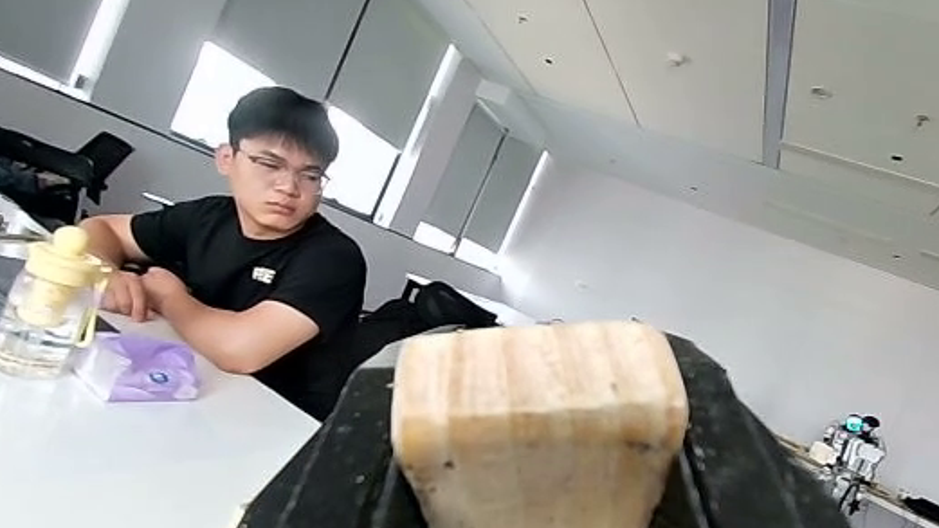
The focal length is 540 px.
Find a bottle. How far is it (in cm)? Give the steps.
Position in the image: (49, 305)
Edges: (28, 373), (84, 229)
Span in pixels = √((84 - 28)² + (373 - 229)²) = 155 px
Real span ≈ 18.5 cm
Distance from the camera = focal length · real span / span in pixels = 540 · 18.5 / 155 = 64.5 cm
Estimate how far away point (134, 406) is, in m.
0.705
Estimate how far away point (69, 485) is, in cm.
52.1
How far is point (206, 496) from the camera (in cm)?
59.6
